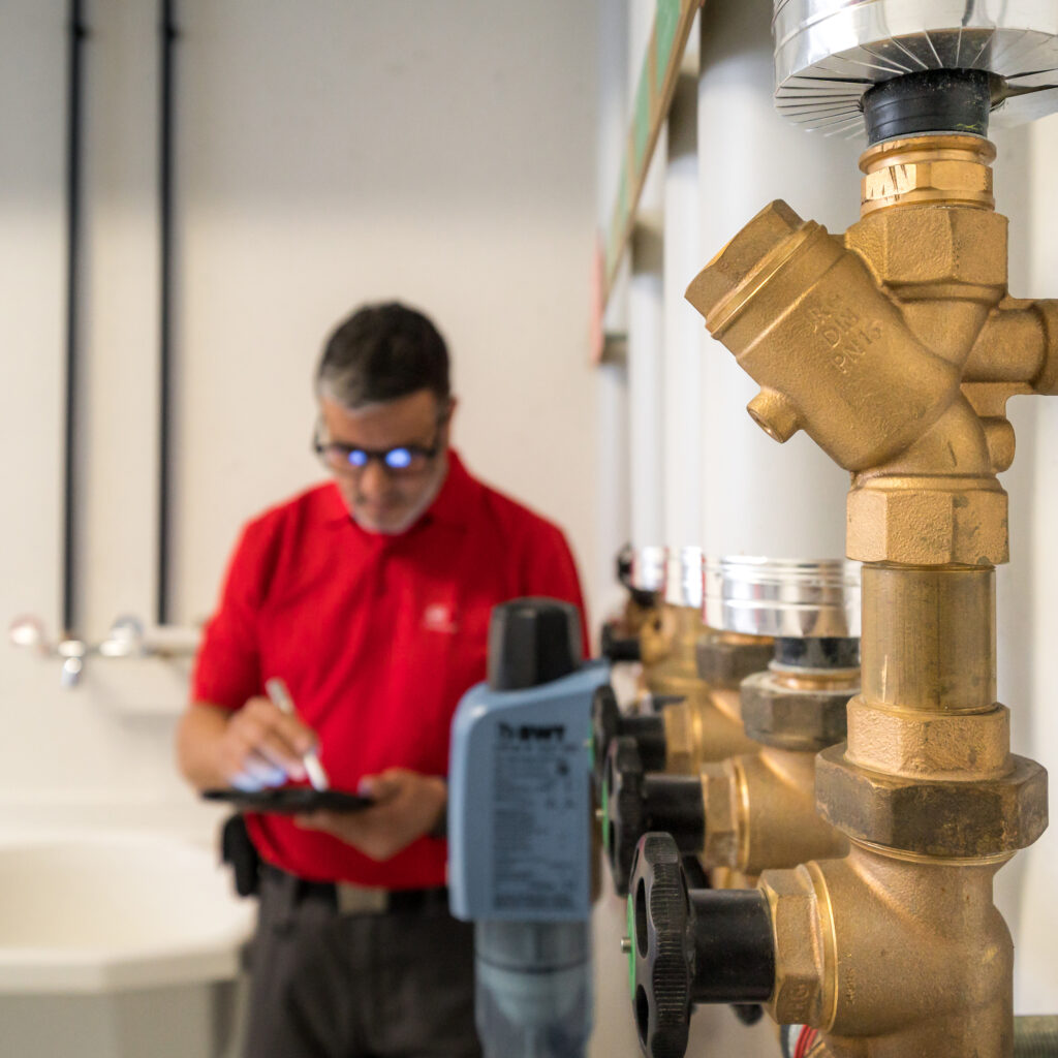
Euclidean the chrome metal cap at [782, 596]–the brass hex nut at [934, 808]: 13.4 cm
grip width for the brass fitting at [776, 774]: 10.3 cm
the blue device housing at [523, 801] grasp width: 11.8 cm
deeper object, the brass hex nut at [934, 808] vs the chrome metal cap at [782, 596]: the chrome metal cap
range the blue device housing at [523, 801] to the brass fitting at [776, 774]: 53.6 cm
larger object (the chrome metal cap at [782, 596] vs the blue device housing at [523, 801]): the blue device housing
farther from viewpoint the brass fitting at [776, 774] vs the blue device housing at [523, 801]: the blue device housing
